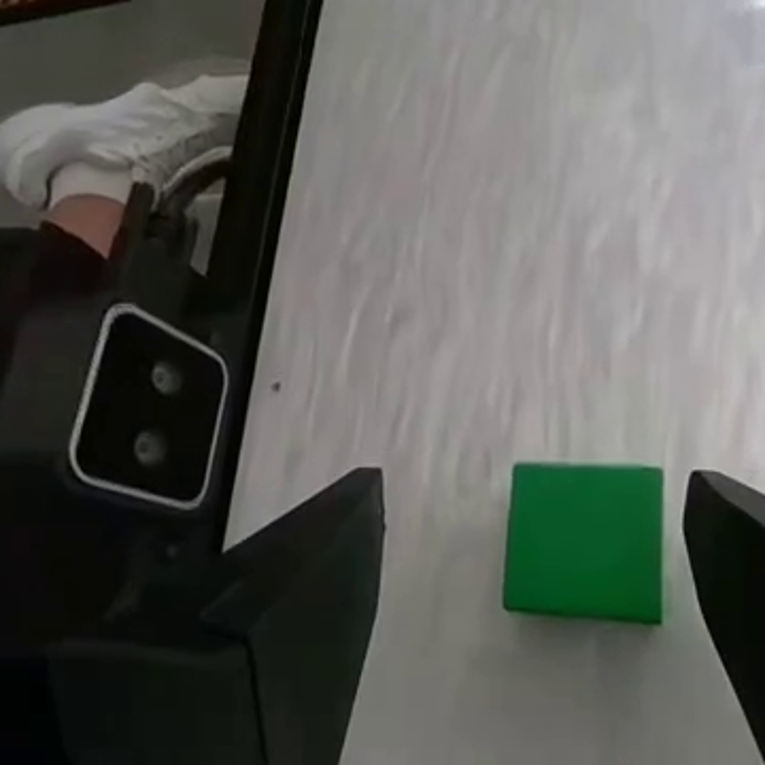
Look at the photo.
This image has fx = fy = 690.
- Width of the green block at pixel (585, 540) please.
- 3.0 centimetres
